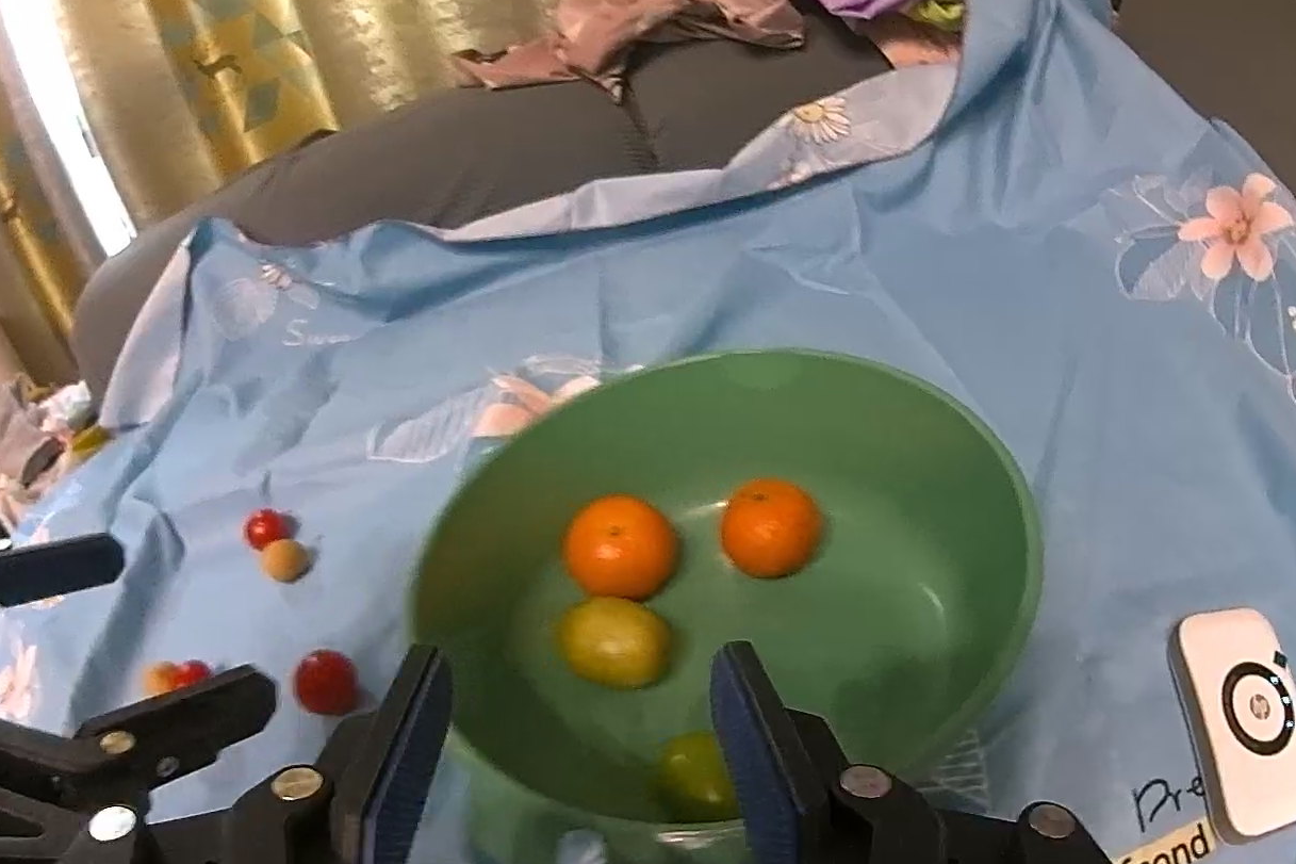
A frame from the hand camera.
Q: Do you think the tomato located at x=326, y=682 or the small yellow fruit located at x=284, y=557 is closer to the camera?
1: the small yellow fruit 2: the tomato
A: 2
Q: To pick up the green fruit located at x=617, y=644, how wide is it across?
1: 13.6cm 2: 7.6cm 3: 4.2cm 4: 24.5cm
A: 3
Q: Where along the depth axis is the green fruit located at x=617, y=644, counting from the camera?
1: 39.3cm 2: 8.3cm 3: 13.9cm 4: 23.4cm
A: 4
